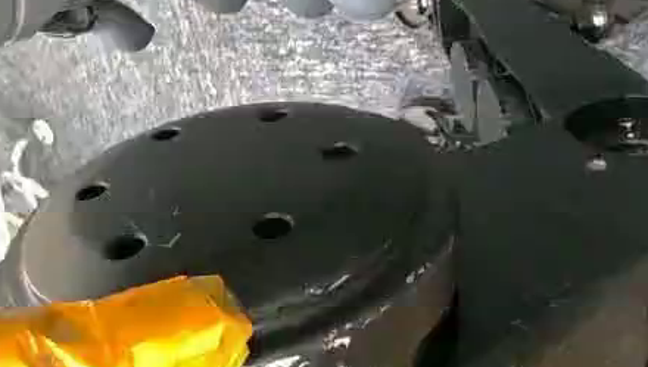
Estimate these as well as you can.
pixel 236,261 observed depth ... 4.9 inches.
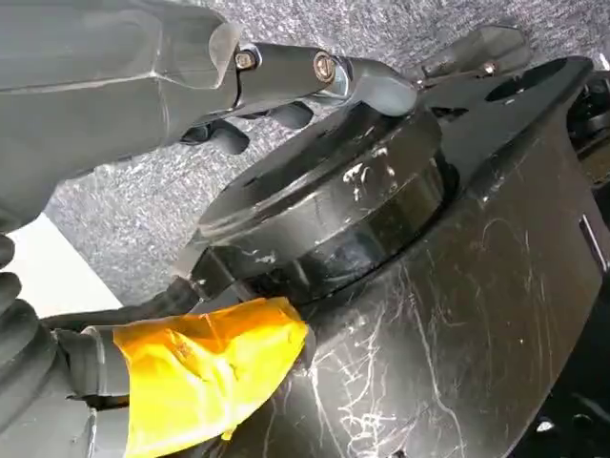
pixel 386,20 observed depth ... 21.7 inches.
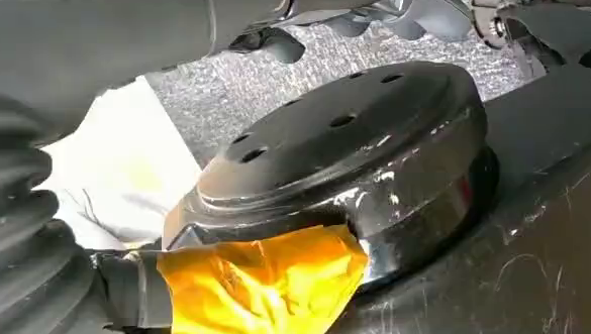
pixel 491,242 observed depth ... 5.1 inches.
